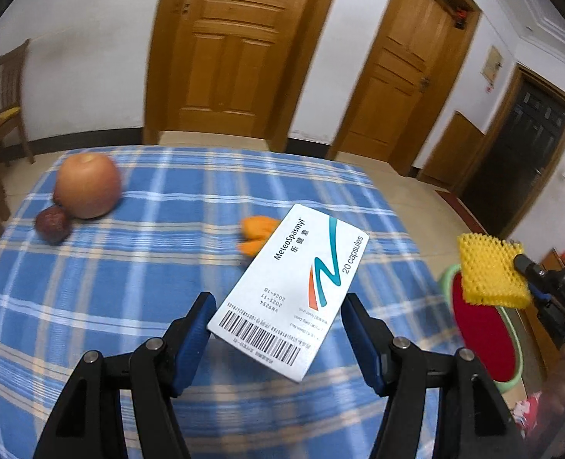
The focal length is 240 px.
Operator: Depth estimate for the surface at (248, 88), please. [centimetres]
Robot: 143.3 centimetres
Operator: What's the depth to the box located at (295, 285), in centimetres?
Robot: 10.8 centimetres
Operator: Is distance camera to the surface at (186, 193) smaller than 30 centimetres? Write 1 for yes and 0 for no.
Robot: 1
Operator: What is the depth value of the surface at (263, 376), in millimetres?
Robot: 142 millimetres
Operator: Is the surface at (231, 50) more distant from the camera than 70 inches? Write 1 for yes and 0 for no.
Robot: 0
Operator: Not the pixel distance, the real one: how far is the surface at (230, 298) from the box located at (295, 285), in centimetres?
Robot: 3.1 centimetres
